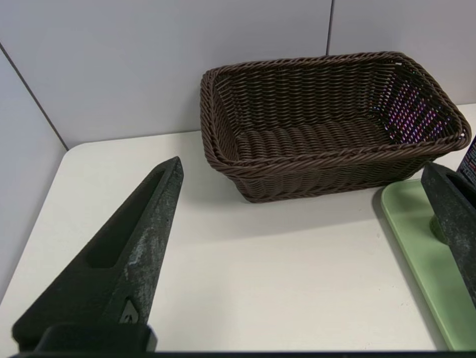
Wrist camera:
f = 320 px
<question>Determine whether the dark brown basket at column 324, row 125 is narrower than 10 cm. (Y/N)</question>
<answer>N.</answer>
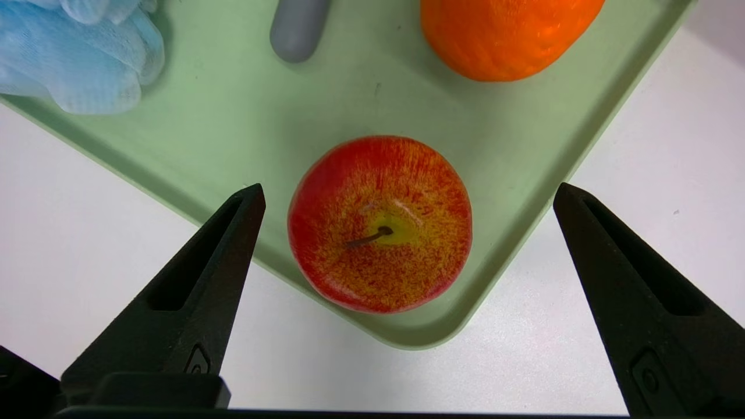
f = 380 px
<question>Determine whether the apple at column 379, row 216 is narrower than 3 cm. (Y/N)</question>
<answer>N.</answer>
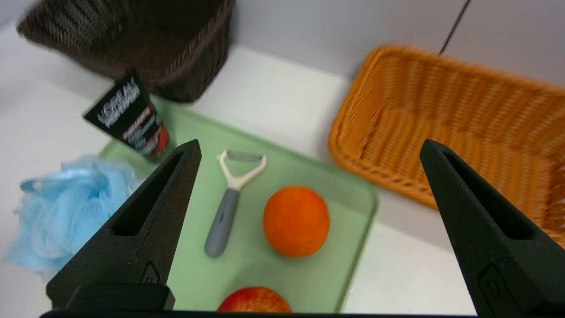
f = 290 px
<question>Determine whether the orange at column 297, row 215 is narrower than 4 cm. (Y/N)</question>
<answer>N.</answer>
